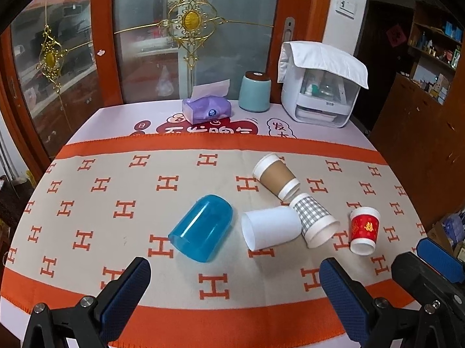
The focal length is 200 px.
**Question:** Drawing a vertical line through the teal canister, how many of the red cup at pixel (364, 217) and the teal canister lie strictly to its right in the picture: one or none?
**Answer:** one

**Question:** Suppose the image were accidentally flipped left-to-right. On which side of centre would the red cup at pixel (364, 217) then be, left or right?
**Answer:** left

**Question:** In a depth map coloured red for near and blue for far, would the teal canister be bluer than the translucent blue cup at pixel (200, 232)?
**Answer:** yes

**Question:** If a radar at the camera scanned the scene, which of the teal canister or the red cup at pixel (364, 217) would give the longer echo delay?
**Answer:** the teal canister

**Question:** Scanning the photo bottom row first and moving up, which gets encountered later, the teal canister or the translucent blue cup at pixel (200, 232)?
**Answer:** the teal canister

